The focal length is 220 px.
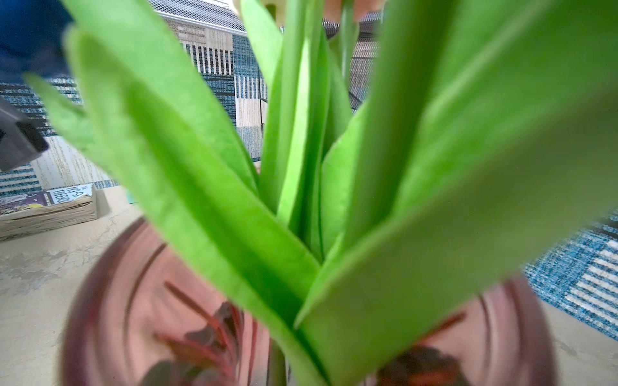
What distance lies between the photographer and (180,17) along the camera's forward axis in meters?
0.502

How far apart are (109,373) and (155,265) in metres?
0.022

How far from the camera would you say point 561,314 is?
31.0 cm

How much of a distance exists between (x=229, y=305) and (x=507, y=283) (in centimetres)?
7.9

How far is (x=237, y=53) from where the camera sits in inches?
25.48

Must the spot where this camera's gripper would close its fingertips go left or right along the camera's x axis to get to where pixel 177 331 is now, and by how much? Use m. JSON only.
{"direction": "left", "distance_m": 0.034}

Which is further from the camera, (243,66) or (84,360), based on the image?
(243,66)

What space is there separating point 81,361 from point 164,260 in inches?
0.91

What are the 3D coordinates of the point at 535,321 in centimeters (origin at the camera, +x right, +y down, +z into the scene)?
(6.6, 3.5, 6.3)

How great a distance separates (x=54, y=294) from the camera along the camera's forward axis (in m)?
0.271

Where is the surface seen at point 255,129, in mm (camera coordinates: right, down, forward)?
(-178, -204, 776)

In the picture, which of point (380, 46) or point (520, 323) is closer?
point (380, 46)

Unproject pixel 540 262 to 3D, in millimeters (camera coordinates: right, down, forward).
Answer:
(382, 110, 352)

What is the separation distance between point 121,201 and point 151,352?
21.36 inches

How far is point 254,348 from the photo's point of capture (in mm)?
70

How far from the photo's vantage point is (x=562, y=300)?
338 mm

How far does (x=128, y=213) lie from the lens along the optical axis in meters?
0.429

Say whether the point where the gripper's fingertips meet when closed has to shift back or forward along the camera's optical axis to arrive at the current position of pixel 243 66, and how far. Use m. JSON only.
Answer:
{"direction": "forward", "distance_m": 0.578}

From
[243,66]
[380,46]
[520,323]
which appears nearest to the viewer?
[380,46]

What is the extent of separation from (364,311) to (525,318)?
49mm

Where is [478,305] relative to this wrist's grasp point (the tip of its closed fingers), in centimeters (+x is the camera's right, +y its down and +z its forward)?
(4.5, -2.3, -4.0)

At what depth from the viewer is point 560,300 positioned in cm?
34.0

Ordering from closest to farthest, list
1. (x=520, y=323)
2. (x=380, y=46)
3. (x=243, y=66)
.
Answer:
(x=380, y=46), (x=520, y=323), (x=243, y=66)

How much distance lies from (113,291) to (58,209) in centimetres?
48.8

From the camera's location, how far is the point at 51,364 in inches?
8.24

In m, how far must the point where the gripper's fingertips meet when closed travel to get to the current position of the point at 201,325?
0.045
